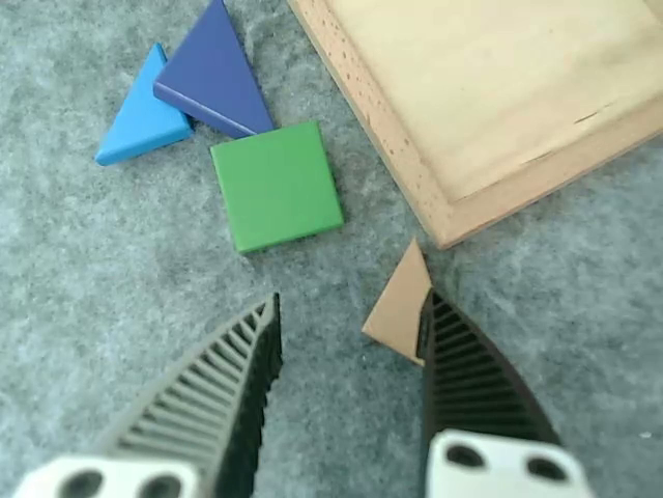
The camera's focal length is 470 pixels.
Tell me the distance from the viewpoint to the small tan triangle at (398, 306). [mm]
132 millimetres
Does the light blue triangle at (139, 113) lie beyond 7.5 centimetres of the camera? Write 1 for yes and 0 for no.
1
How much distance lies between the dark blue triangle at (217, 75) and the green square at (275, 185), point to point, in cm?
4.3 centimetres
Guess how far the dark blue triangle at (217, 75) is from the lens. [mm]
145 millimetres
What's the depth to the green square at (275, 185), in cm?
13.1 centimetres
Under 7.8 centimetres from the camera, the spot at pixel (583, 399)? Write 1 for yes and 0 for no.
0
